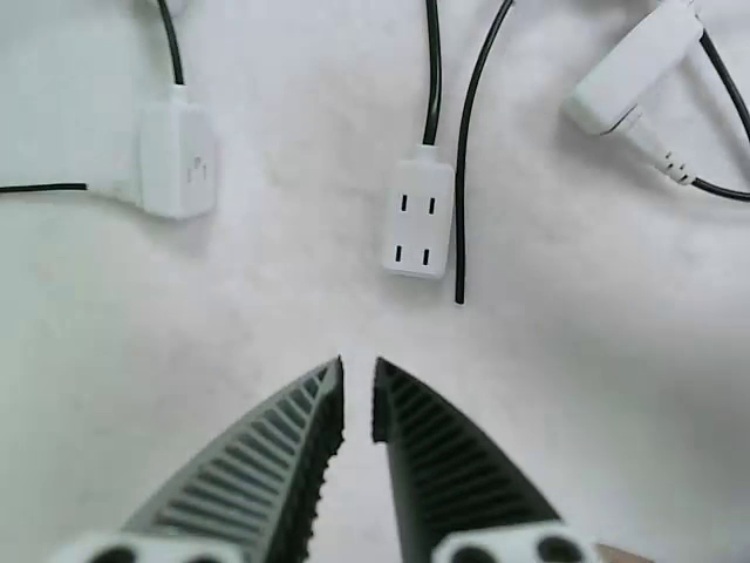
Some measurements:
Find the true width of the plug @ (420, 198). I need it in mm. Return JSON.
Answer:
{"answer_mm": 27}
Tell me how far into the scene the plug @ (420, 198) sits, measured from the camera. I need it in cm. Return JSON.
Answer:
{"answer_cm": 22}
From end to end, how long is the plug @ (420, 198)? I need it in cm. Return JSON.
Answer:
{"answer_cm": 5}
